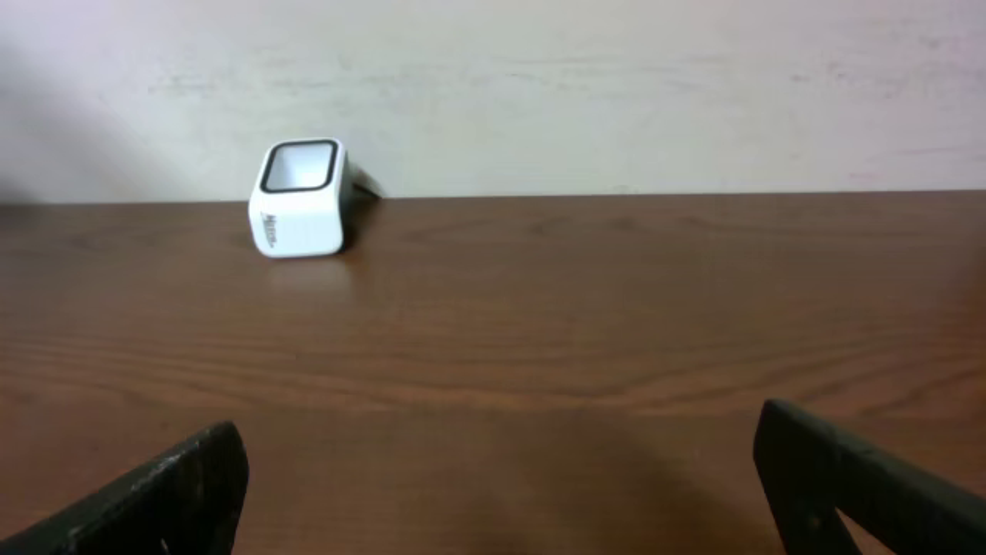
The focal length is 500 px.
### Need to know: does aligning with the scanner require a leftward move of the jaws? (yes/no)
Yes

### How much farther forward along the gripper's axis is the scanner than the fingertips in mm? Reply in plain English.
For the fingertips to be even with the scanner, the arm must advance 385 mm.

